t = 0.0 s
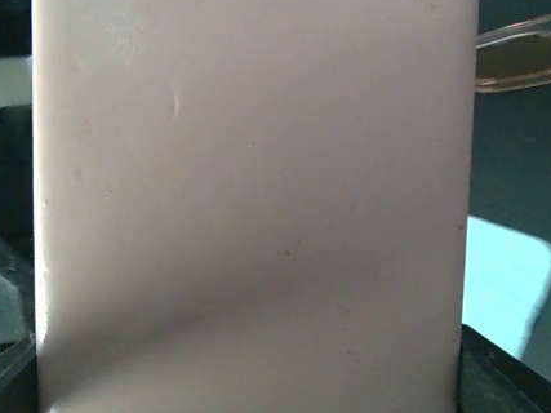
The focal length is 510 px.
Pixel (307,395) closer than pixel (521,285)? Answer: yes
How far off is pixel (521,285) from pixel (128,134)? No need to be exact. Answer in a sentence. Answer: The actual distance between pixel (128,134) and pixel (521,285) is close to 24 centimeters.
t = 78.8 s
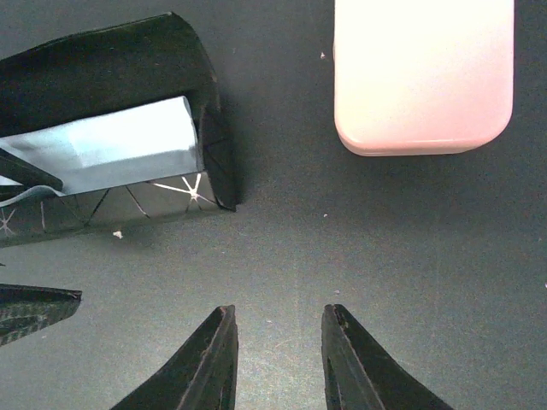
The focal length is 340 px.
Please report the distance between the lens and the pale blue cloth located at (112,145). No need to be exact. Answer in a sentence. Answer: The distance between the lens and the pale blue cloth located at (112,145) is 19 centimeters.
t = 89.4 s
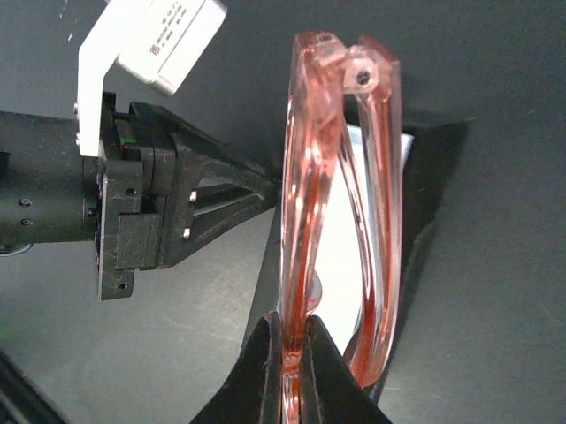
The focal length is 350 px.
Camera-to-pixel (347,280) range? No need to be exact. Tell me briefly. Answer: The z-distance from the camera to pixel (347,280) is 21 centimeters.
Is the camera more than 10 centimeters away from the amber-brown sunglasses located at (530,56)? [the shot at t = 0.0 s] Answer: yes
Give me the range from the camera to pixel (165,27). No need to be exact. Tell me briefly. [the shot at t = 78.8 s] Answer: In camera coordinates, pixel (165,27) has a depth of 14 centimeters.
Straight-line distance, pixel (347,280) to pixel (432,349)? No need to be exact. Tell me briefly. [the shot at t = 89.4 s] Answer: Pixel (347,280) and pixel (432,349) are 6 centimeters apart.
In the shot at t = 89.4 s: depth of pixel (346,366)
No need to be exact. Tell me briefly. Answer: Pixel (346,366) sits 6 centimeters from the camera.
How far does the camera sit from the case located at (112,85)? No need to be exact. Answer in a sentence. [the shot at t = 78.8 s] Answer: The camera is separated from the case located at (112,85) by 17 centimeters.
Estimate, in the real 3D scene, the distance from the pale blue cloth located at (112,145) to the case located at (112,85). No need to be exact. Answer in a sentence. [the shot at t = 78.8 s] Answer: A string stretched from the pale blue cloth located at (112,145) to the case located at (112,85) would measure 3 centimeters.
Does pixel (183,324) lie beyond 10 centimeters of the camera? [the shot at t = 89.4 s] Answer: yes
